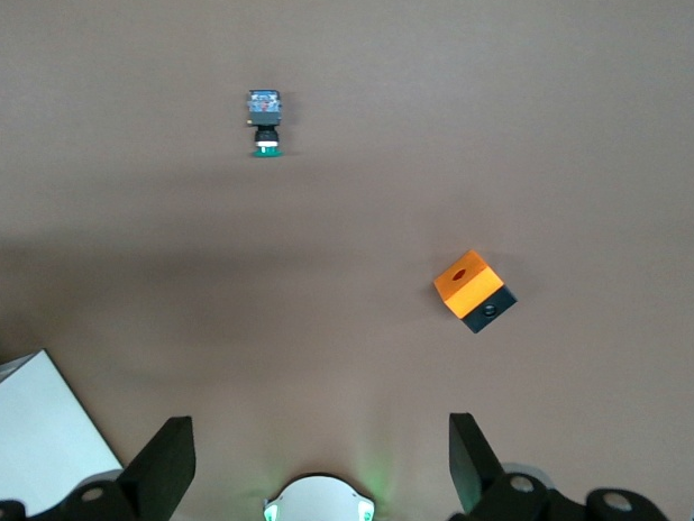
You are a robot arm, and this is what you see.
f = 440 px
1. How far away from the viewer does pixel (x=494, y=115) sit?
Its depth is about 22 inches.
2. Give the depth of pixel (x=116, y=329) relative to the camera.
About 25 inches from the camera.
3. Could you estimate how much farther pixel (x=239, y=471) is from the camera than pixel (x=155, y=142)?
Pixel (x=239, y=471) sits 7 inches further back.
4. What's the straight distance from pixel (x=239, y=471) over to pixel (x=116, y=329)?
Around 12 inches, point to point.
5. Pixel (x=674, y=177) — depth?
Roughly 23 inches from the viewpoint.
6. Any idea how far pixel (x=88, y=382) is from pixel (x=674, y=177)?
Straight line: 35 inches.
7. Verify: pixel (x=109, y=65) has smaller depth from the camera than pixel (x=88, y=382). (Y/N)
Y
